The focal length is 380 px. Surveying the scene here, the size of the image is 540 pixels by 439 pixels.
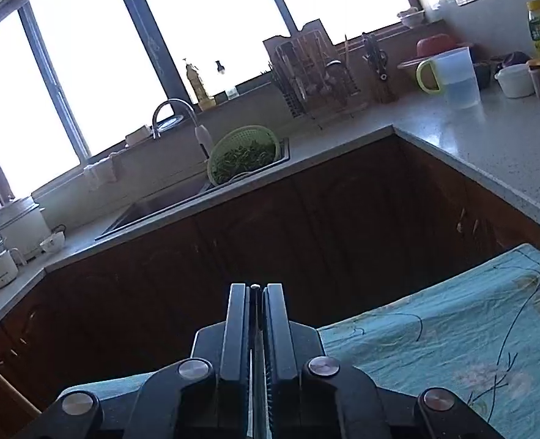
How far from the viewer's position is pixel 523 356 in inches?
10.79

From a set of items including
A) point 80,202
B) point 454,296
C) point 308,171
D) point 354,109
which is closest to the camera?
point 454,296

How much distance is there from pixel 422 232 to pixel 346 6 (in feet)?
3.506

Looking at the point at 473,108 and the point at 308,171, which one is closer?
the point at 473,108

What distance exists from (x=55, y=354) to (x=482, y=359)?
1.350m

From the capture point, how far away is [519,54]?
32.56 inches

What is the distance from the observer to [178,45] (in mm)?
1556

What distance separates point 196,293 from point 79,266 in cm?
44.7

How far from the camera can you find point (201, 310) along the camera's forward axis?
1.253 meters

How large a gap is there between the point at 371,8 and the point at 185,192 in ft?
3.812

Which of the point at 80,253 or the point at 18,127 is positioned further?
the point at 18,127

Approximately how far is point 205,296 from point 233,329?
3.865ft

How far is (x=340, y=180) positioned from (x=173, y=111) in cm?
87.3

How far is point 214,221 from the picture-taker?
1.146 m

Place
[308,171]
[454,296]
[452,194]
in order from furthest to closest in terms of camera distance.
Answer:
[308,171], [452,194], [454,296]

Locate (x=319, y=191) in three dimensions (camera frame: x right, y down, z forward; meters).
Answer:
(0.145, -0.080, 1.095)

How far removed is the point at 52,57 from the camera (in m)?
1.575

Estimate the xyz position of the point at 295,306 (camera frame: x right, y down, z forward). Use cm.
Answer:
(8.4, 28.7, 122.2)

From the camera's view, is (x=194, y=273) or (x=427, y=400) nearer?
(x=427, y=400)

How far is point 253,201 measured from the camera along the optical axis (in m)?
1.119

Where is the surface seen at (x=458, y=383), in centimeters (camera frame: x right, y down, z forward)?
(17.3, 15.1, 29.0)

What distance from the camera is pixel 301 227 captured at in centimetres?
113.3

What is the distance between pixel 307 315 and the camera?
123.3 cm
